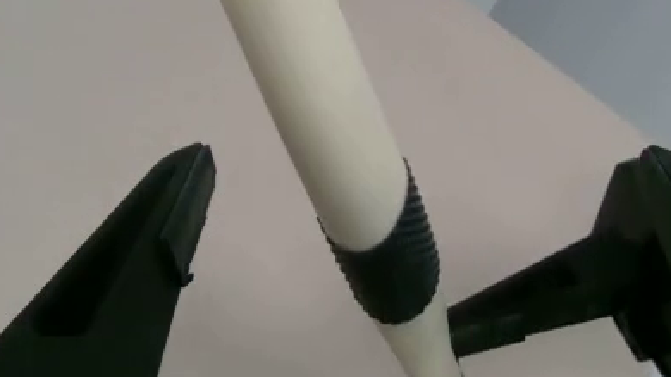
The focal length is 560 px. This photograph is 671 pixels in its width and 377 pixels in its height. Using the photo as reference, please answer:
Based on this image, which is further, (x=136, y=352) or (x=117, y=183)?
(x=117, y=183)

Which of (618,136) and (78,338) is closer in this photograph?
(78,338)

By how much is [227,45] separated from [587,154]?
1.393 ft

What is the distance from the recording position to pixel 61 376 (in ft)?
0.253

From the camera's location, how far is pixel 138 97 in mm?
446

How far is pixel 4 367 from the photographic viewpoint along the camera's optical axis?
0.077m

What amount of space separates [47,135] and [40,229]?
8.0cm

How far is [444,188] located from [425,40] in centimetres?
25.3

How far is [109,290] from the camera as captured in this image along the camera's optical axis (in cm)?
9.2

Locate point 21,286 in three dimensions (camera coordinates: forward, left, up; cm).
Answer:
(31.8, 16.7, -5.3)

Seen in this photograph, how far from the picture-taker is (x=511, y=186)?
1.800ft

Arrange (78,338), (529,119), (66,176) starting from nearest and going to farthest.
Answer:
(78,338), (66,176), (529,119)

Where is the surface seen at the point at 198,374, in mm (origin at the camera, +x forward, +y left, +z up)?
(315, 74, -103)

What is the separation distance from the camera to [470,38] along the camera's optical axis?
73.8 cm

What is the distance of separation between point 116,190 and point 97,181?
0.013 meters

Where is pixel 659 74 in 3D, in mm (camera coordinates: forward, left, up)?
(977, -586, 205)

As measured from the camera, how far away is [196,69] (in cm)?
49.3

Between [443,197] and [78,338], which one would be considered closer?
[78,338]

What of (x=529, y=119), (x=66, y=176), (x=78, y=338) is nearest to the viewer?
(x=78, y=338)

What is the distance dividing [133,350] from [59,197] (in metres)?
0.303

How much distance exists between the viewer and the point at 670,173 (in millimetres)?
111

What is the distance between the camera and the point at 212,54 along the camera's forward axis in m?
0.515
